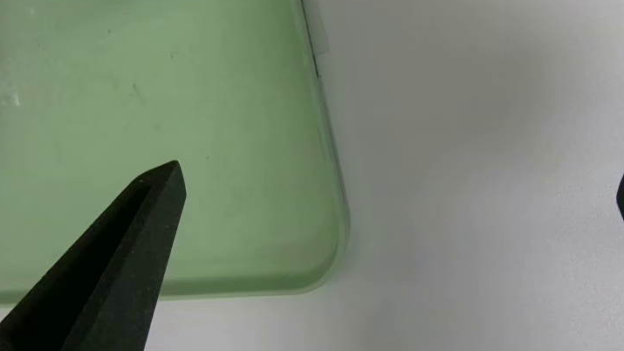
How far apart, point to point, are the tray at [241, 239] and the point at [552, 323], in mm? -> ~157 mm
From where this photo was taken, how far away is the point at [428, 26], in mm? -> ~237 mm
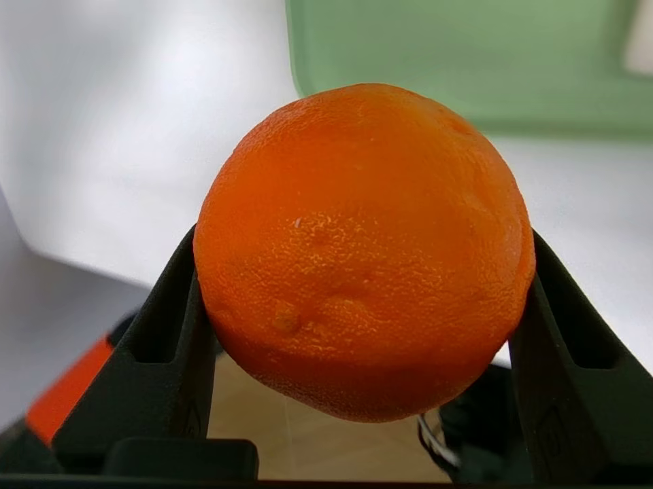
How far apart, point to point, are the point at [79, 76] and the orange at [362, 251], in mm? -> ~381 mm
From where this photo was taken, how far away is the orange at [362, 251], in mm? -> ~69 mm
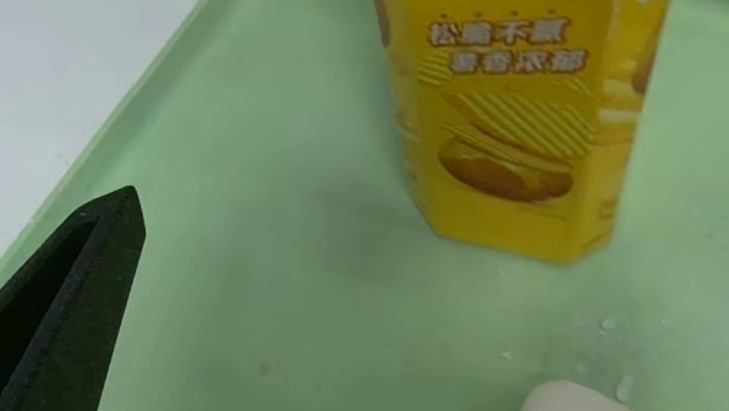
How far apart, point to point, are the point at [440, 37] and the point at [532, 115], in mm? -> ~28 mm
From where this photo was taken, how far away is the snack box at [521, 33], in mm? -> ~149 mm
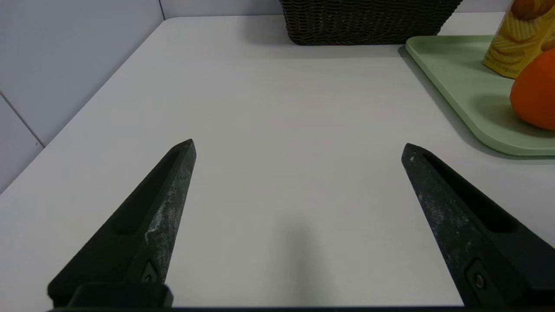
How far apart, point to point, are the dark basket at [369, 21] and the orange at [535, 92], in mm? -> ~231 mm
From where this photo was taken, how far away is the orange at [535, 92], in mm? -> ~253 mm
